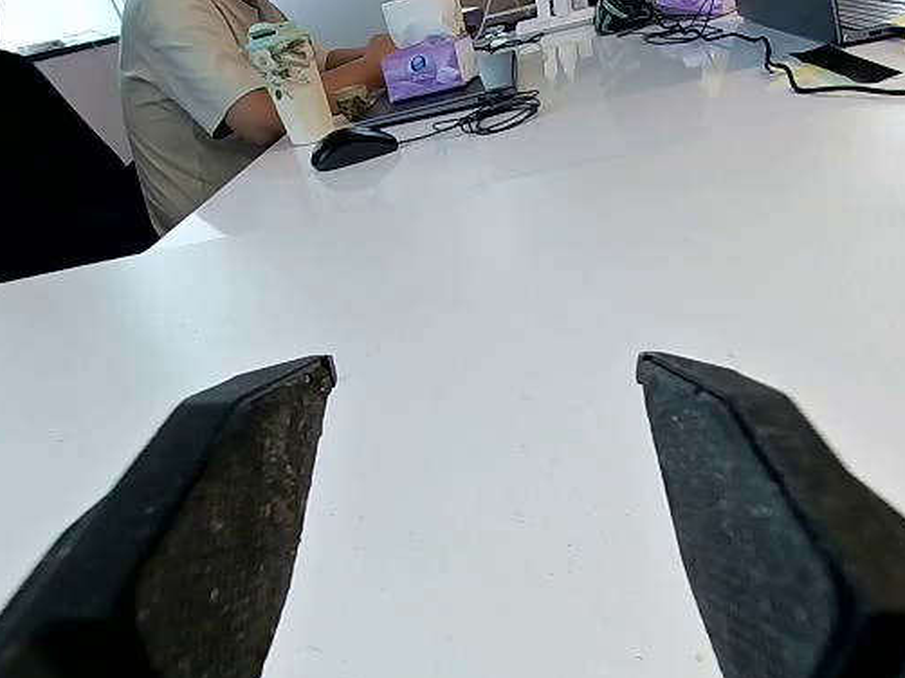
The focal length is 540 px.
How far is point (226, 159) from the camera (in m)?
0.938
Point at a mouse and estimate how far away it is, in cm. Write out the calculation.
Location: (354, 148)
Endpoints: (312, 156), (391, 135)
Size in the image = √((391 - 312)² + (156 - 135)²) = 82 px
Physical size ≈ 9.9 cm
Depth = focal length × physical size / size in the image = 540 × 9.9 / 82 = 65.2 cm
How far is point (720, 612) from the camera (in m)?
0.071
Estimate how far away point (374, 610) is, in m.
0.181
